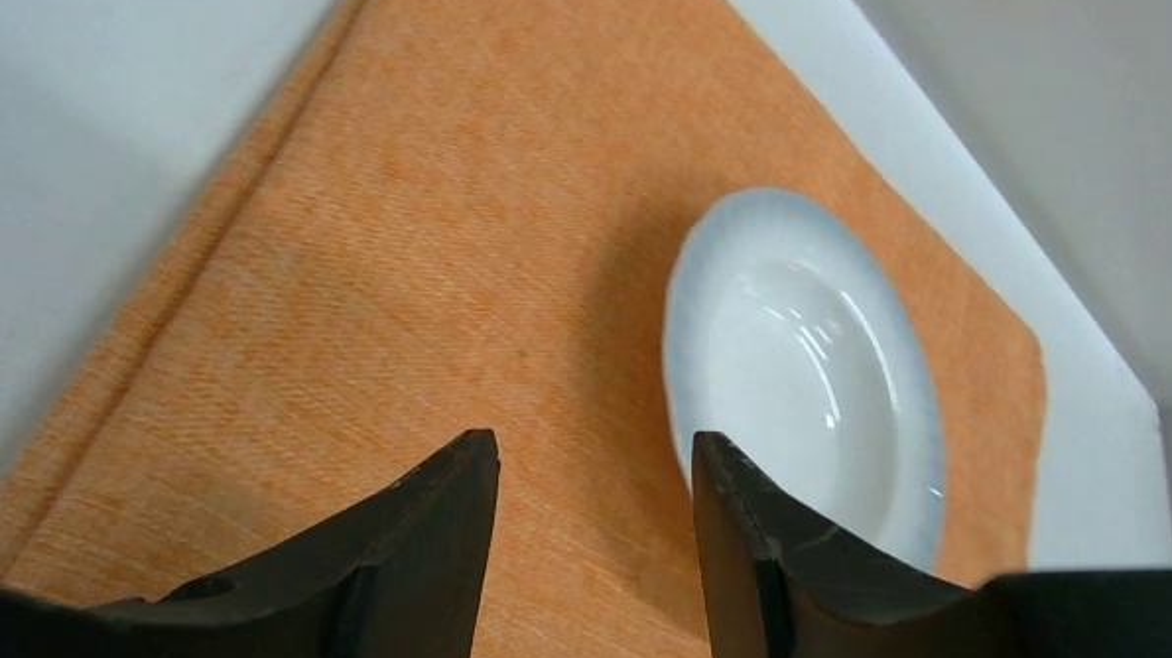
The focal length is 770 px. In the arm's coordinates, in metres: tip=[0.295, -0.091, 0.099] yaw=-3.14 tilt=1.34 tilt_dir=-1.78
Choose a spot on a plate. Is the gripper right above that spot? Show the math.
Plate: at (808, 375)
Going straight down, the gripper lands at: (410, 507)
Error right in the picture ≈ 0.179 m
Error up in the picture ≈ 0.080 m
Picture right, in the arm's axes = (cos(yaw), sin(yaw)) = (cos(-3.14), sin(-3.14)) = (-1.000, -0.002)
Picture up, in the arm's axes = (-sin(yaw), cos(yaw)) = (0.002, -1.000)
Move = error right × picture right + error up × picture up = 0.179 × (-1.000, -0.002) + 0.080 × (0.002, -1.000) = (-0.179, -0.080) m
New position = tip + move = (0.295, -0.091) + (-0.179, -0.080) = (0.116, -0.171) m
Length of the move = √((-0.179)² + (-0.080)²) = 0.196 m
Lined up (within 0.02 m)? 0.196 ≥ 0.02, so no
